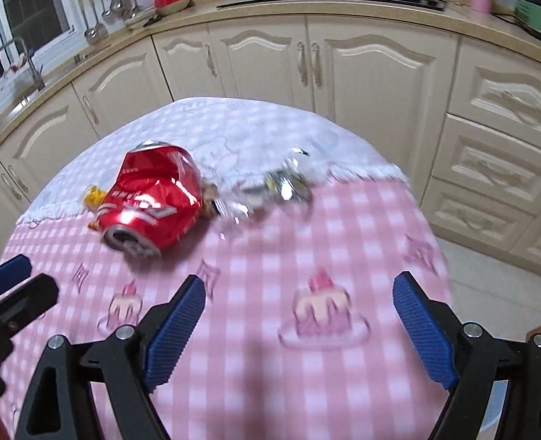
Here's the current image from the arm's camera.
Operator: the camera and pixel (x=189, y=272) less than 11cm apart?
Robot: no
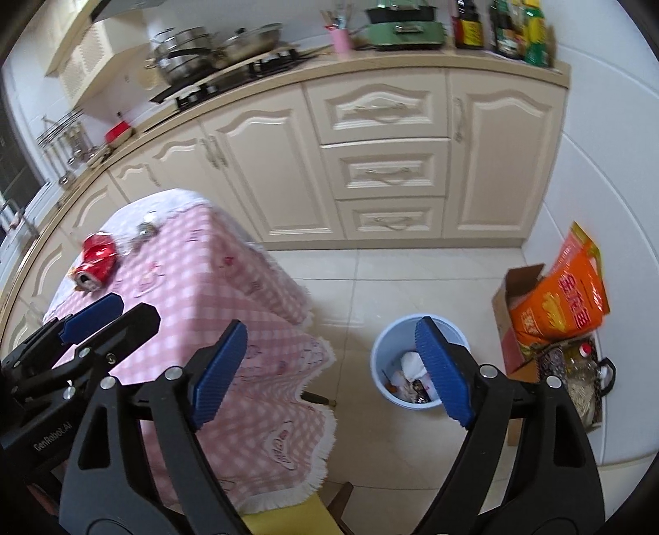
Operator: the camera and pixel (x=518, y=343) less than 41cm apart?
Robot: no
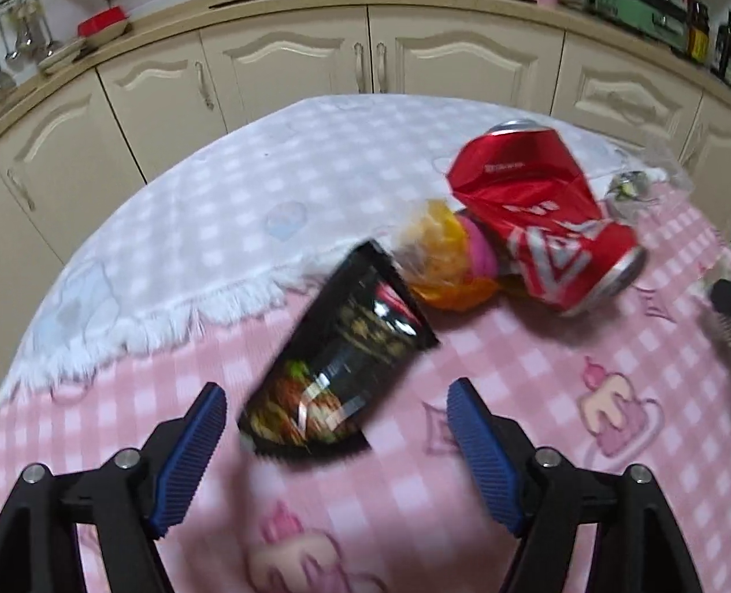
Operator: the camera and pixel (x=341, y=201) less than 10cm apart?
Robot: no
